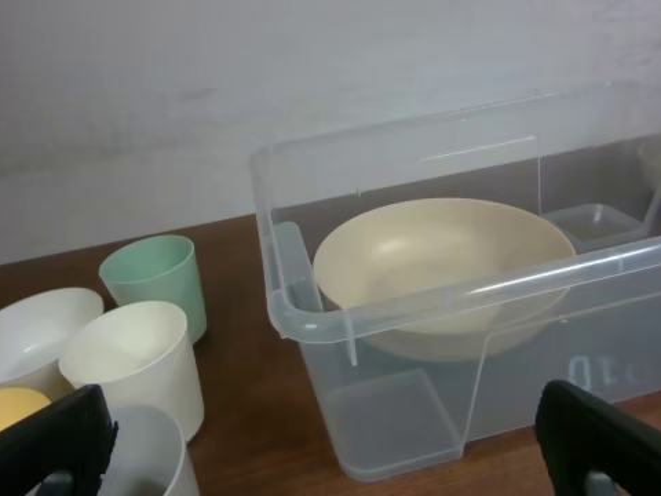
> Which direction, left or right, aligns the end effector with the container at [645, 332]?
right
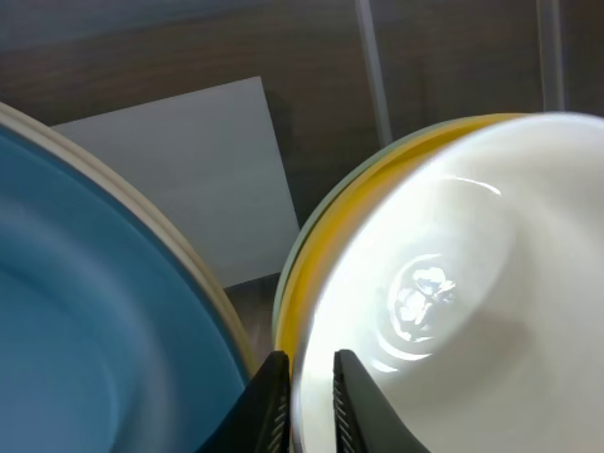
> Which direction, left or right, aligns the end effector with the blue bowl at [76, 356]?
left
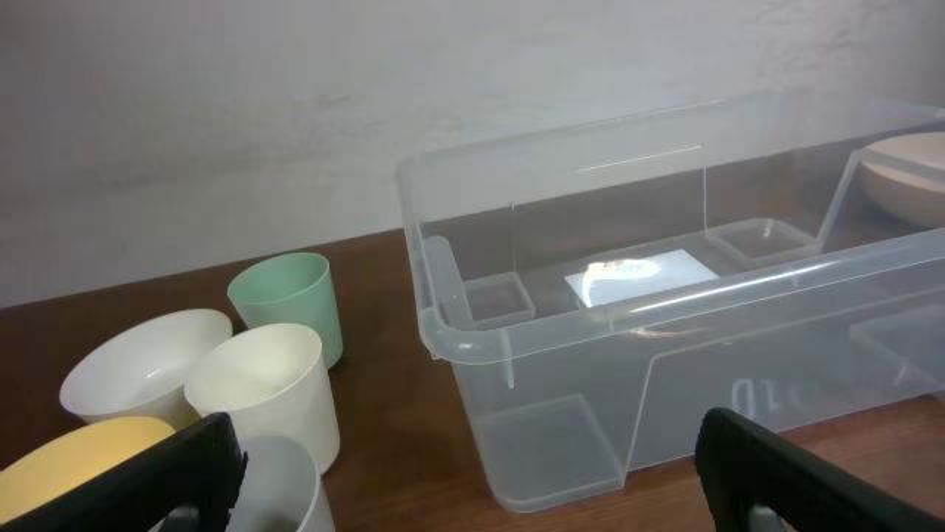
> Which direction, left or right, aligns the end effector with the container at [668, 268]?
right
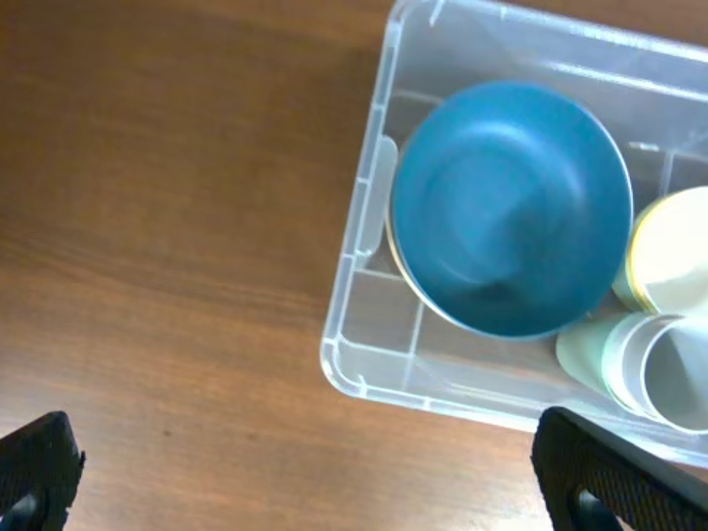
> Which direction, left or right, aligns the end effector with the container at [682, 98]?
right
